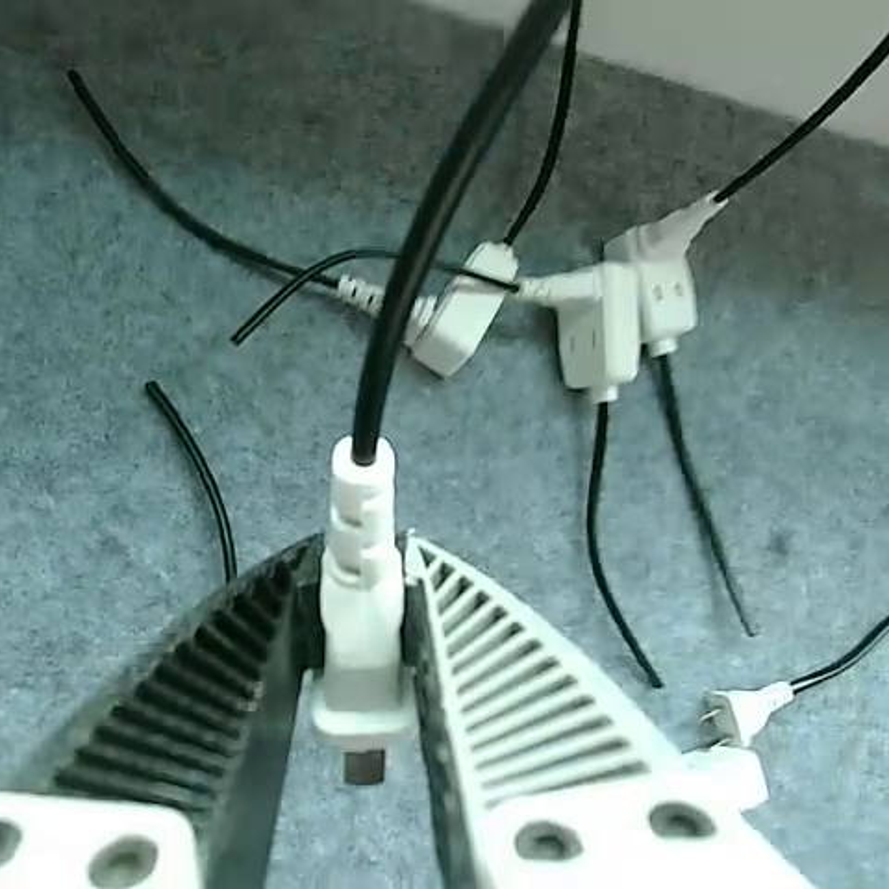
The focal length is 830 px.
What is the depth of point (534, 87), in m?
0.388
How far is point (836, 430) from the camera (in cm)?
40.8
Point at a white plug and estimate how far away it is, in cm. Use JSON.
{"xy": [362, 704], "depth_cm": 12.6}
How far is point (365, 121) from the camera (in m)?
0.357
